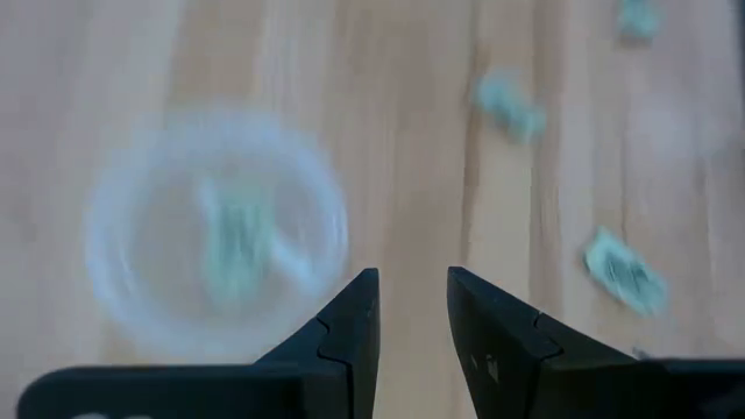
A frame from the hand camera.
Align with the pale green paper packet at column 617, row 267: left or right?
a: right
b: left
a
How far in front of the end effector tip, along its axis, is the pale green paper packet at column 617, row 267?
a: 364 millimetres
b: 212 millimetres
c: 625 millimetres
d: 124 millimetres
d
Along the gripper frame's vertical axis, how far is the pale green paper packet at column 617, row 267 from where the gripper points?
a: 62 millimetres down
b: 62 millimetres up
a
